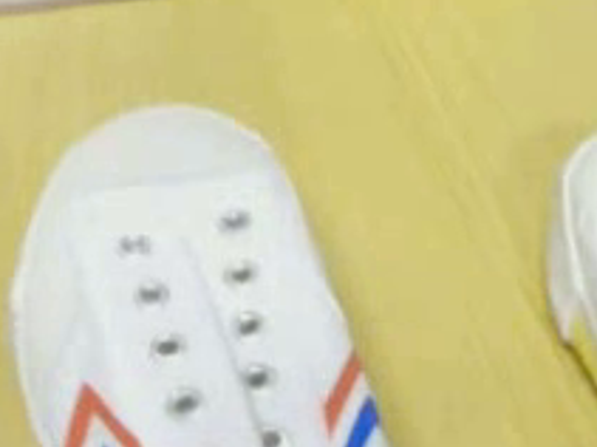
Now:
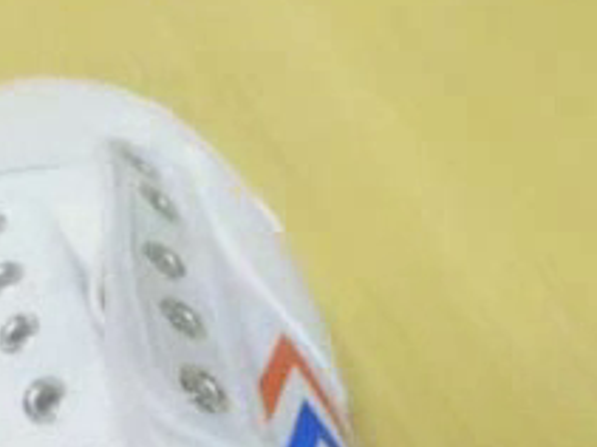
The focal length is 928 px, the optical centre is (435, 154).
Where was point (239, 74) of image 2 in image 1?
out of view
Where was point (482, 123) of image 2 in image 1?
out of view
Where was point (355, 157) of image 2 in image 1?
out of view
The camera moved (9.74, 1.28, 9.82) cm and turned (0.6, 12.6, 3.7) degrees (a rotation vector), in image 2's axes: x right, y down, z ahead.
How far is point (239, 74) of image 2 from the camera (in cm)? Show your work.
Same point in image 1: out of view, so can't triangulate
Depth ≈ 30.6 cm
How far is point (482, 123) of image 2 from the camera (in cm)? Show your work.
Same point in image 1: out of view, so can't triangulate
Depth ≈ 31.1 cm
